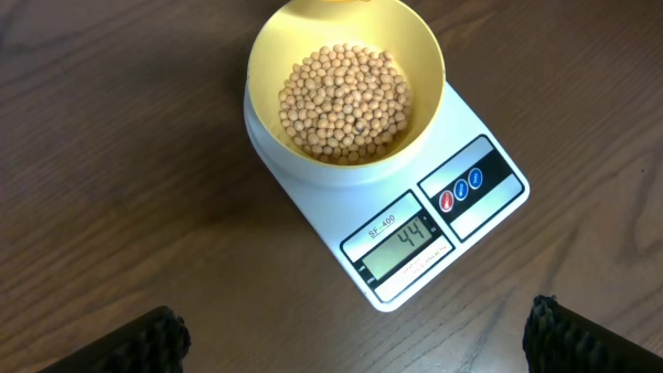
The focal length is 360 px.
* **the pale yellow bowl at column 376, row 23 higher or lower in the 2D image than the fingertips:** Higher.
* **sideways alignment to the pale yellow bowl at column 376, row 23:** 1.4 cm right.
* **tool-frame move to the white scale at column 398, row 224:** 3.1 cm right; 5.9 cm down; 15.7 cm forward.
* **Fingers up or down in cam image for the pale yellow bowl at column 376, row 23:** Up.
